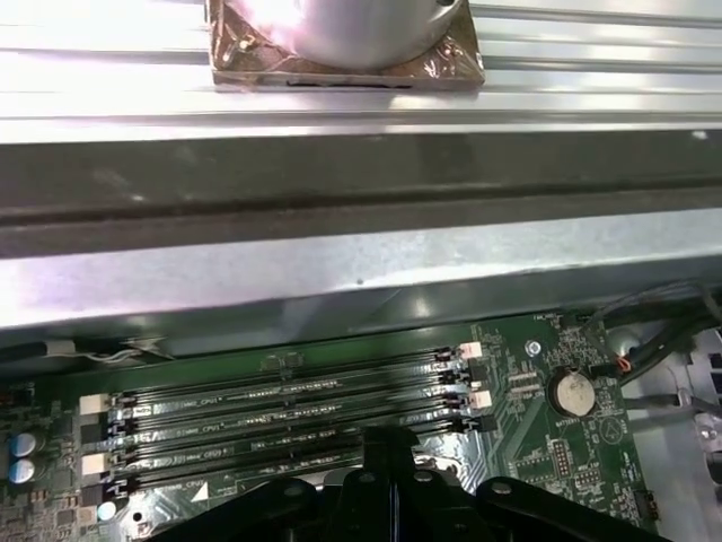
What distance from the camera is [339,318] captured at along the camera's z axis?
0.505 feet

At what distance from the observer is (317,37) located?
0.234 m

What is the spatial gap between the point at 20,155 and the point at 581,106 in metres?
0.321

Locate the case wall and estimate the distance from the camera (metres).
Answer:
(339,282), 0.049 metres

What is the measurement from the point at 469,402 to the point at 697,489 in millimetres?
147

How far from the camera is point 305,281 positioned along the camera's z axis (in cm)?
4.9

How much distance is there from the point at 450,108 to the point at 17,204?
0.260 m

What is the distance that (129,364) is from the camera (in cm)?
17.4

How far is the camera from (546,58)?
0.294 meters

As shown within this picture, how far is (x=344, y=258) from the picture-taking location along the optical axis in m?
0.050

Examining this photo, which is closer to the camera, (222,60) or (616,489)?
(616,489)

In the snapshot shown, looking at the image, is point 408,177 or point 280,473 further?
point 280,473

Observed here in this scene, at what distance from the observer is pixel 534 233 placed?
0.056 metres

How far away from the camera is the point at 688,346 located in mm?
248

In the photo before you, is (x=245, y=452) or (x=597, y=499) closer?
(x=245, y=452)

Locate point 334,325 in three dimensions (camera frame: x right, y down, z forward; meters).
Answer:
(-0.009, 0.018, 0.167)

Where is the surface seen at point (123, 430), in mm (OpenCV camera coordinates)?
(-88, 58, 165)

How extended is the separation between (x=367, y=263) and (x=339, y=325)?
120 mm
